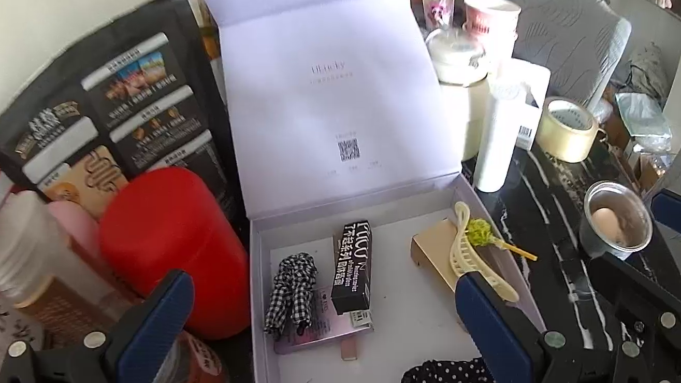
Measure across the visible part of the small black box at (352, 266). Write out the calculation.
Real span ≈ 2.9 cm
Opposite edges: (335, 266), (370, 268)
Span in the image = √((370 − 335)² + (268 − 266)²) = 35 px
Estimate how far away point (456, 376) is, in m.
0.196
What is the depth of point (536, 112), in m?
0.344
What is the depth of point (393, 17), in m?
0.318
